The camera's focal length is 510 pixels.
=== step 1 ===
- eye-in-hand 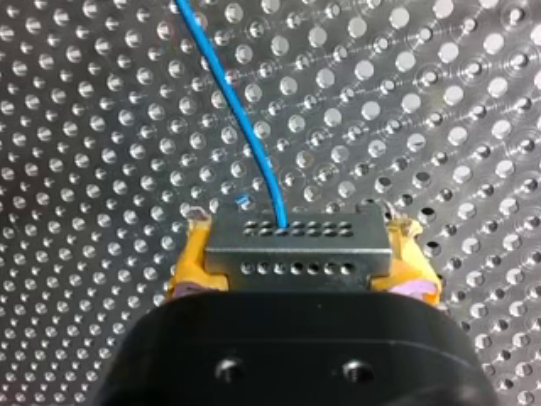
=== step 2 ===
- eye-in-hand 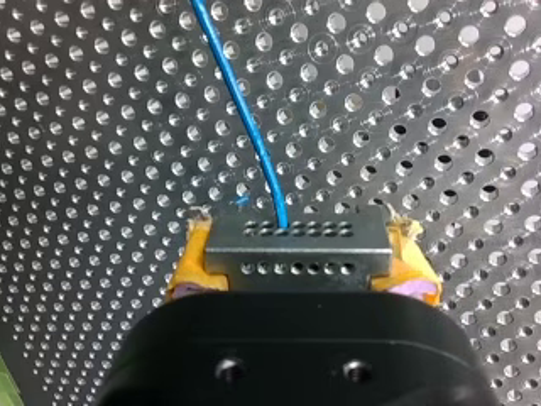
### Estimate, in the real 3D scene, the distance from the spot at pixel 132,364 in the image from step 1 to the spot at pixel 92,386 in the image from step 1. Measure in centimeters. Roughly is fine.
35cm

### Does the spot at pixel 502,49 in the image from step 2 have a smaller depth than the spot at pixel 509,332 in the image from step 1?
yes

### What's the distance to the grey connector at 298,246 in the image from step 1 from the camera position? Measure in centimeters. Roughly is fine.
12cm

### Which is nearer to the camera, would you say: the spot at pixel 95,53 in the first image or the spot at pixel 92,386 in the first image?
the spot at pixel 95,53 in the first image

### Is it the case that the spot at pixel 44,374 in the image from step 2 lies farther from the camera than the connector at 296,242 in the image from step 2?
yes

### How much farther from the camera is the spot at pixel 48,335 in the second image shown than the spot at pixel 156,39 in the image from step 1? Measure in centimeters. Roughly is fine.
17cm

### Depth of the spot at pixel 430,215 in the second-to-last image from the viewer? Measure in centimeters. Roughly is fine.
27cm

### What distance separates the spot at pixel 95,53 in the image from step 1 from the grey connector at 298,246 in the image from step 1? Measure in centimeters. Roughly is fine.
23cm

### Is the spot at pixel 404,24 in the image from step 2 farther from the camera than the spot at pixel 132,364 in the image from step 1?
yes

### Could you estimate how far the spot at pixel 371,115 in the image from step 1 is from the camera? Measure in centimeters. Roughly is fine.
26cm

